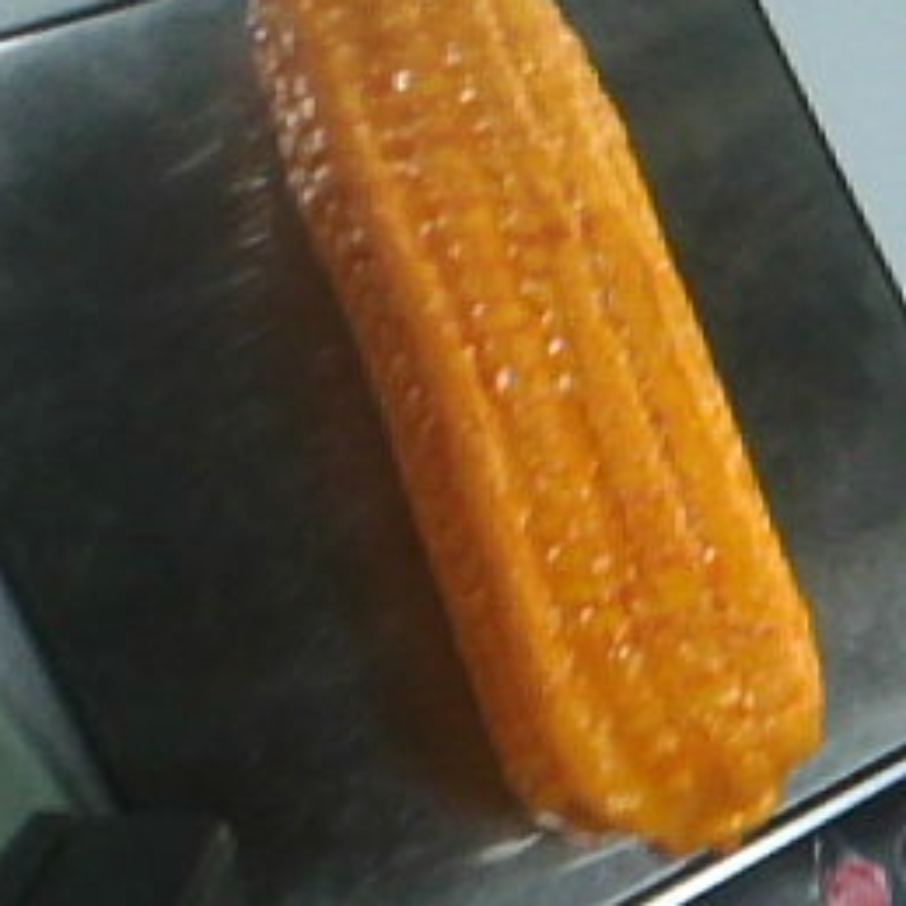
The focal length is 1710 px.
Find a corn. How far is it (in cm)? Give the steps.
Pixel: (610, 568)
Opposite edges: (379, 400), (680, 287)
Size in pixels = √((680 - 379)² + (400 - 287)²) = 322 px
Real size ≈ 4.0 cm
Distance = focal length · real size / size in pixels = 1710 · 4.0 / 322 = 21.2 cm
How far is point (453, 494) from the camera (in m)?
0.205
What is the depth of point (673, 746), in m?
0.201
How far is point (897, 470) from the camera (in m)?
0.260
